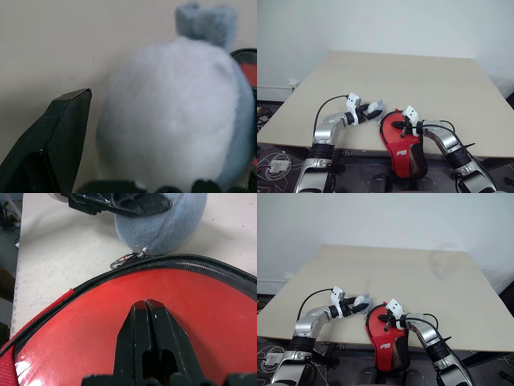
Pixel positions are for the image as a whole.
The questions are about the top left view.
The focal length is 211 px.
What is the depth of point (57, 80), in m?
0.14
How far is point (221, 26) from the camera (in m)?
0.08
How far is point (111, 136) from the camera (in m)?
0.07
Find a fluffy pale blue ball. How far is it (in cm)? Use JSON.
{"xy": [184, 101], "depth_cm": 6.5}
